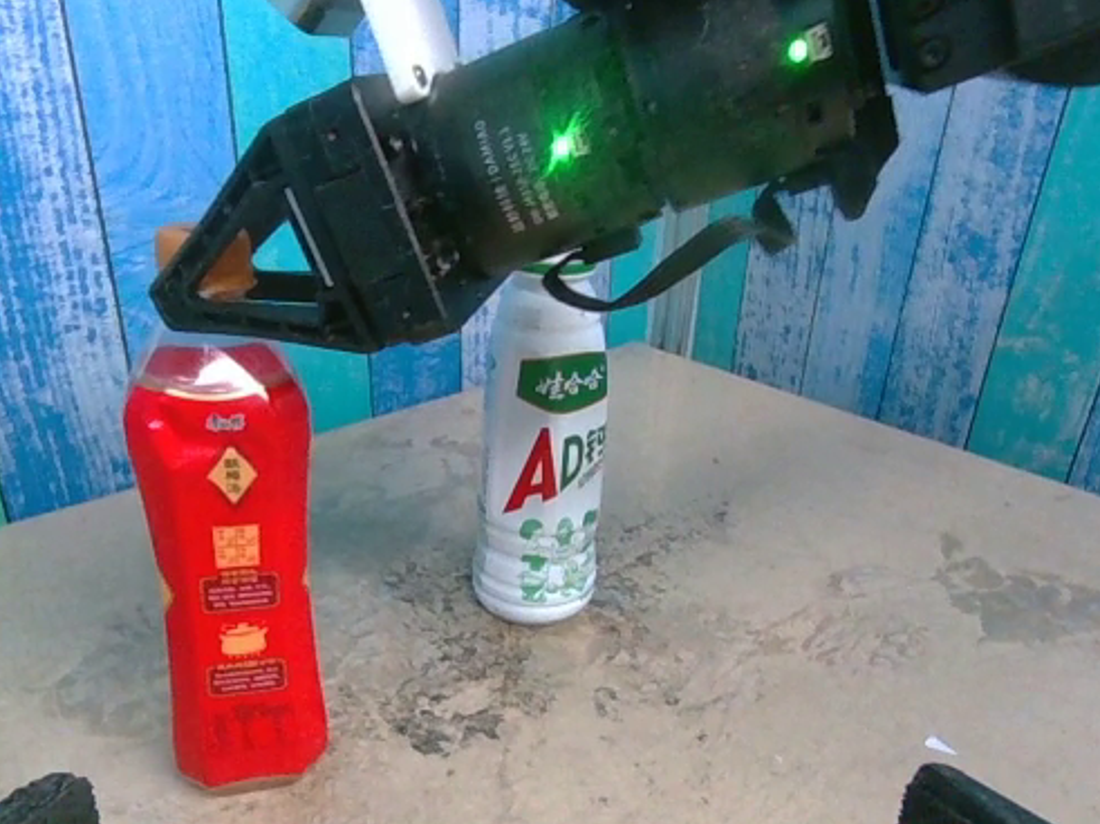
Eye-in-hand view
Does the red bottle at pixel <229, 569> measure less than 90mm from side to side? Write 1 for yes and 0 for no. 1
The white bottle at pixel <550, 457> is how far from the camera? approx. 414mm
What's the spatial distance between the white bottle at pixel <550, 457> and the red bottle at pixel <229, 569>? approx. 168mm
